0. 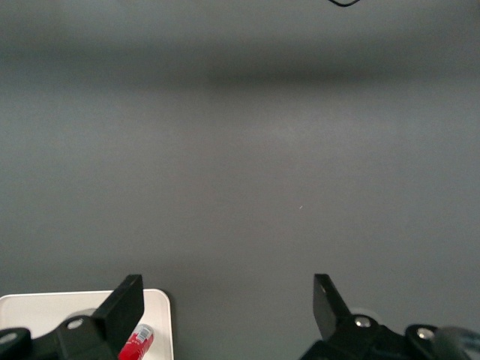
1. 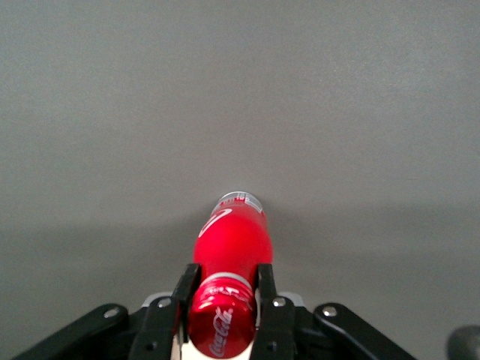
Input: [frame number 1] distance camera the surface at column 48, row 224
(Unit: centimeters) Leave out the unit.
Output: 28.5
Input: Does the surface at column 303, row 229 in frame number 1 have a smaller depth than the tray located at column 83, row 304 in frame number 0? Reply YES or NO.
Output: YES
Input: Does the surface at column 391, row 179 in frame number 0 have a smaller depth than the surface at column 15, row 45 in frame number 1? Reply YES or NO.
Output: NO
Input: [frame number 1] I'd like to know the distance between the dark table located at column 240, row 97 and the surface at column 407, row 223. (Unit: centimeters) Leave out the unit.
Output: 21.4
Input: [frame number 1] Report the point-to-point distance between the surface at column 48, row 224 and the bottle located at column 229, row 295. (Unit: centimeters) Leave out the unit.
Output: 25.2
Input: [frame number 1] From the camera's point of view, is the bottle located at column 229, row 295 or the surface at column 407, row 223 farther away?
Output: surface at column 407, row 223
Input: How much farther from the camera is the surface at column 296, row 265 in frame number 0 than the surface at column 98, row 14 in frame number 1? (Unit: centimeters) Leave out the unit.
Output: 34.2
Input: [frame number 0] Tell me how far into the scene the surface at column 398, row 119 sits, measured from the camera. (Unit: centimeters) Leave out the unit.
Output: 59.8
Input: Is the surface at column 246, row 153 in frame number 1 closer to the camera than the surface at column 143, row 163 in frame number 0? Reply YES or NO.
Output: YES
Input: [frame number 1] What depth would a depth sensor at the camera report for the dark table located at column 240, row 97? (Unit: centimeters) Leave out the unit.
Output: 27.8
